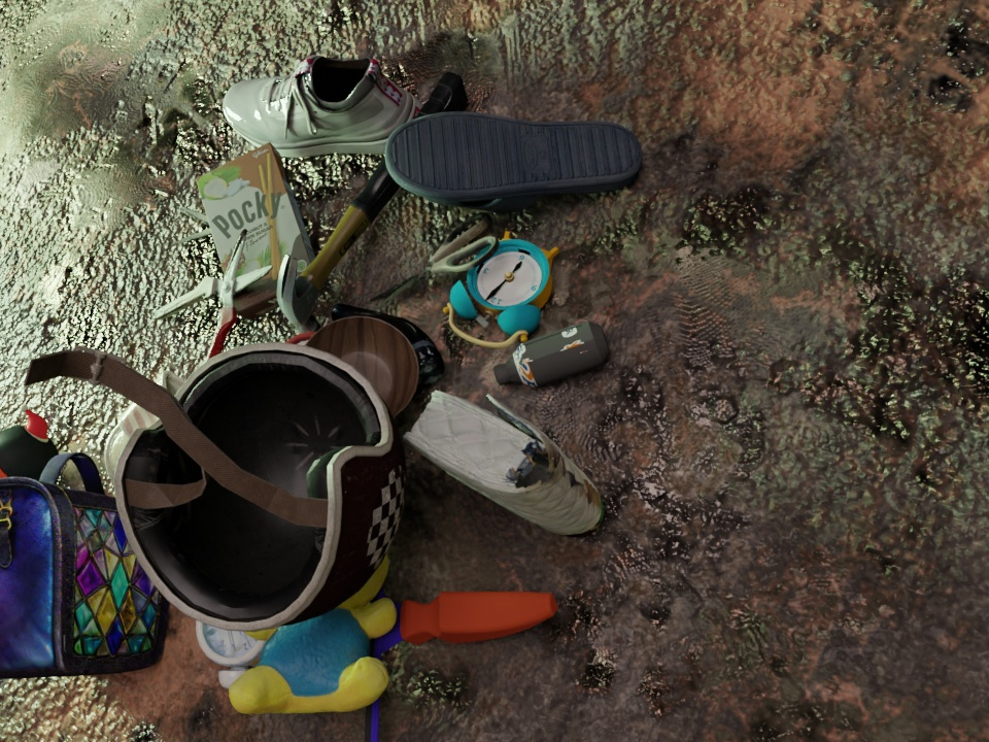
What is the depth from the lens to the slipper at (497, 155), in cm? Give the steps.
Edge pixels: (383, 155), (638, 174)
True size across the view ≈ 26.9 cm
Size in pixels = √((638 − 383)² + (174 − 155)²) = 256 px
Focal length ≈ 950 px
Distance from the camera = focal length × true size ÷ size in pixels = 950 × 26.9 ÷ 256 = 99.8 cm
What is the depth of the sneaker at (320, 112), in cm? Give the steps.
Edge pixels: (222, 109), (417, 99)
True size across the view ≈ 22.6 cm
Size in pixels = √((417 − 222)² + (109 − 99)²) = 195 px
Distance from the camera = focal length × true size ÷ size in pixels = 950 × 22.6 ÷ 195 = 110.1 cm
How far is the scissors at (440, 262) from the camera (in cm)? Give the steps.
Edge pixels: (376, 301), (484, 213)
True size across the view ≈ 14.7 cm
Size in pixels = √((484 − 376)² + (301 − 213)²) = 139 px
Distance from the camera = focal length × true size ÷ size in pixels = 950 × 14.7 ÷ 139 = 100.5 cm
